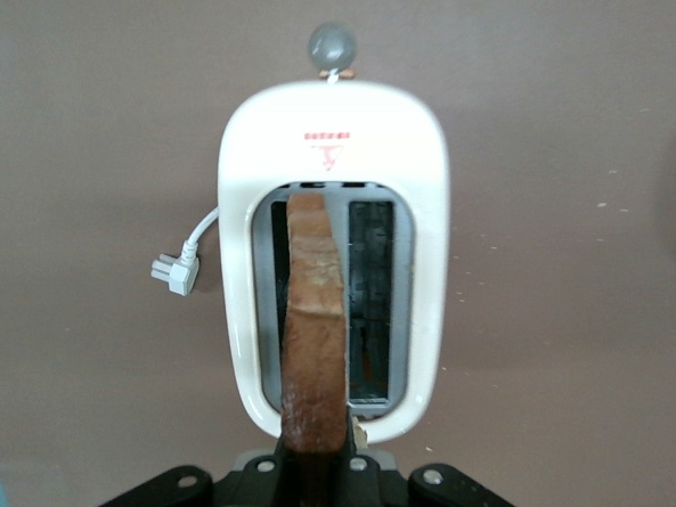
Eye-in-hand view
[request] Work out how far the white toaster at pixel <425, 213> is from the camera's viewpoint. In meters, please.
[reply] Depth: 0.23 meters.
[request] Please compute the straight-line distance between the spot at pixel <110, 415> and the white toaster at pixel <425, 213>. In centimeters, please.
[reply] Roughly 41 centimeters.
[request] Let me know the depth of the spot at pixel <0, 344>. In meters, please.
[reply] Approximately 0.44 meters.
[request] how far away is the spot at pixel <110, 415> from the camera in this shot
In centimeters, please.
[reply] It's roughly 46 centimeters from the lens.
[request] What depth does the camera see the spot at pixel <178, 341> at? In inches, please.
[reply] 17 inches.
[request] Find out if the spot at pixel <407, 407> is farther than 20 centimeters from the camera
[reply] yes
